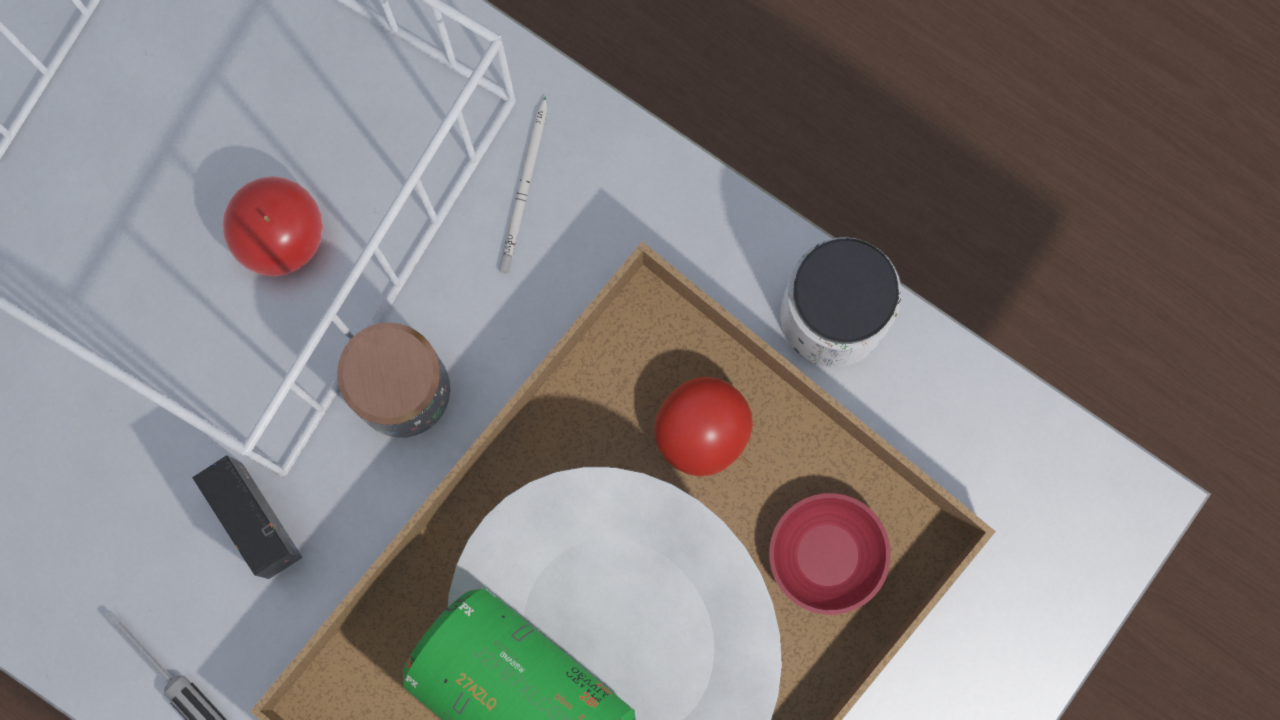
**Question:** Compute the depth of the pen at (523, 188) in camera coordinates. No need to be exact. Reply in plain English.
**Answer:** Looking through the camera, the pen at (523, 188) is about 2.2 metres away.

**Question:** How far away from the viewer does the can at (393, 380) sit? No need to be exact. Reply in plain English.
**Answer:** The distance from the camera to the can at (393, 380) is 2.1 metres.

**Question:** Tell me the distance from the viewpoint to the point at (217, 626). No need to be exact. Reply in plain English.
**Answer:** In this image, the depth of the point at (217, 626) is roughly 2.2 metres.

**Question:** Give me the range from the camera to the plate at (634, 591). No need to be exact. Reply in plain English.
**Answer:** The depth of the plate at (634, 591) is 2.1 metres.

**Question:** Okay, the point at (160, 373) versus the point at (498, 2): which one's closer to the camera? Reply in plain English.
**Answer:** When the point at (160, 373) and the point at (498, 2) are compared by distance to the camera, the closer is the point at (160, 373).

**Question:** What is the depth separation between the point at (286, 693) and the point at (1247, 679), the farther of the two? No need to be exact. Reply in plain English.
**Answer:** The extra depth of the point at (1247, 679) over the point at (286, 693) is 0.7 metres.

